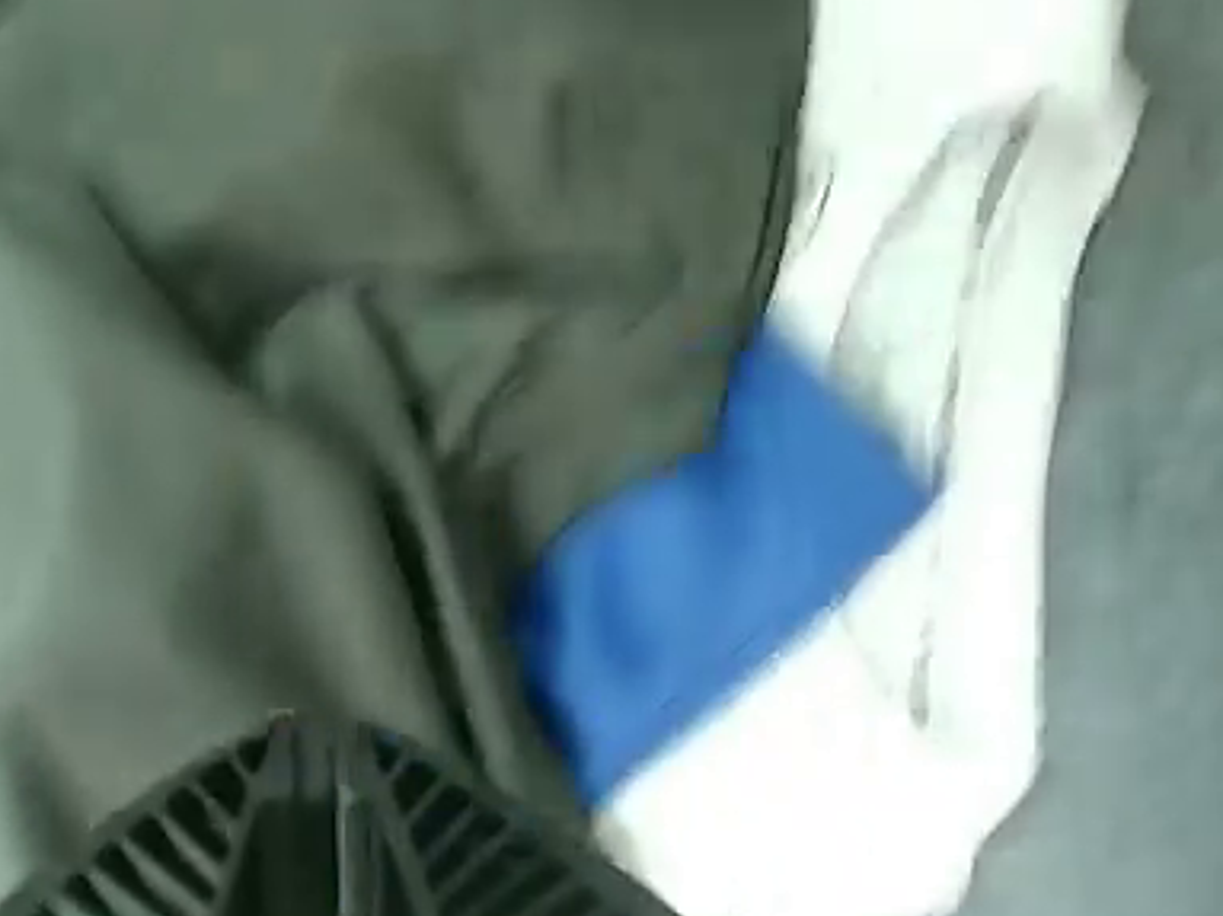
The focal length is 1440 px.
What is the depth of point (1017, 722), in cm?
25.7
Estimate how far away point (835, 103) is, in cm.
25.8
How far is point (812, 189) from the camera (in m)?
0.26
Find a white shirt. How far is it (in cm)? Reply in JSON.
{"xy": [965, 126], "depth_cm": 25.4}
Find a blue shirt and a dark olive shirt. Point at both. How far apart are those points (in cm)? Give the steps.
Blue shirt: at (713, 553), depth ≈ 25.5 cm
Dark olive shirt: at (39, 378), depth ≈ 23.3 cm
Gap across the image ≈ 11.7 cm
Depth gap = 25.5 − 23.3 = 2.2 cm
Distance = √(gap across the image² + depth gap²) = √(11.7² + 2.2²) = 11.9 cm
